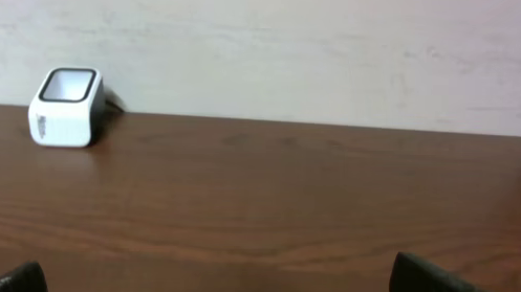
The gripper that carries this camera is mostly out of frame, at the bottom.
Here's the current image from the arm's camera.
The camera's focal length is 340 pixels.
Would you say the scanner is less than 0.2 meters from the gripper's fingertips? Return JSON.
=> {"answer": false}
